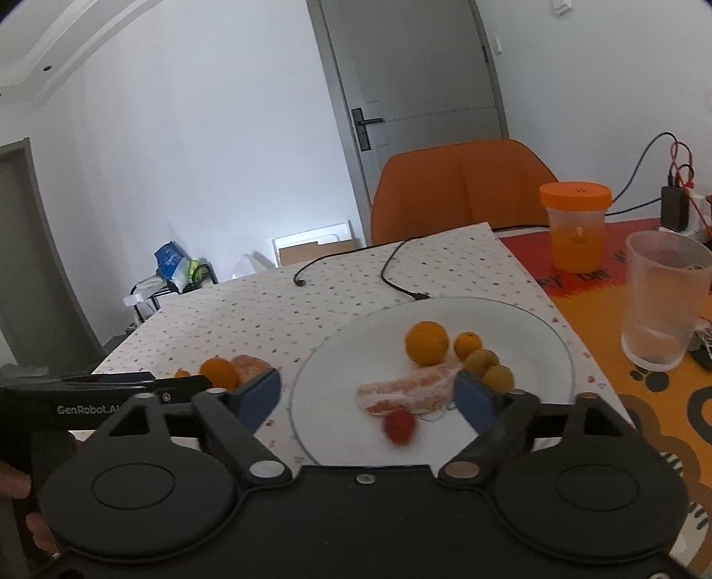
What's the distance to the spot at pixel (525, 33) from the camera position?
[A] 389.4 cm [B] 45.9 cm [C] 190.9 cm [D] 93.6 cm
D
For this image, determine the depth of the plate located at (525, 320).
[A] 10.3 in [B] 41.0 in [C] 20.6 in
A
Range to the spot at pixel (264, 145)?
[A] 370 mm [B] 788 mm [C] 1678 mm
C
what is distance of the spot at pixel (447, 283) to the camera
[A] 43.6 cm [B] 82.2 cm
A
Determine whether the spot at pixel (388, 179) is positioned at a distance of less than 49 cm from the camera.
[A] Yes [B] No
B
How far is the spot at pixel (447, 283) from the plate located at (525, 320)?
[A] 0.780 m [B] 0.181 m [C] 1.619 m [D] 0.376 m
B
